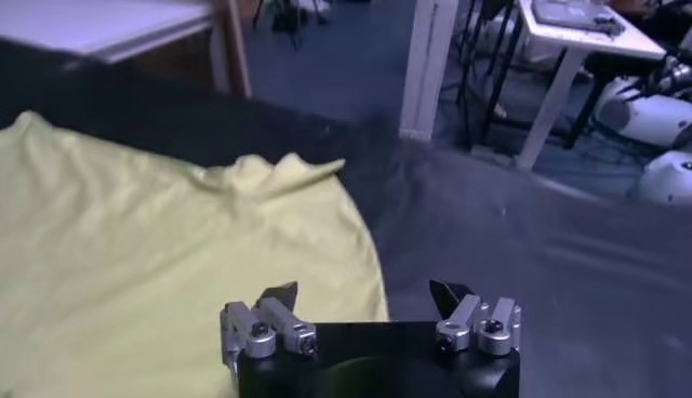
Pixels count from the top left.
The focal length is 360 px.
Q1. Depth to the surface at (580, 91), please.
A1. 279.6 centimeters

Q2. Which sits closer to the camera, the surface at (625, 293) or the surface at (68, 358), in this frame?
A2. The surface at (68, 358)

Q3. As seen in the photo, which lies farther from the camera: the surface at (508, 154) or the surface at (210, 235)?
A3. The surface at (508, 154)

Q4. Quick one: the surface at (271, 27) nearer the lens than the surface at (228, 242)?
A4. No

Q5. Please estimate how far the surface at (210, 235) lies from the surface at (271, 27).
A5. 377.0 centimeters

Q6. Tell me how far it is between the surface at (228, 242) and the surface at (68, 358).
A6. 15.6 centimeters

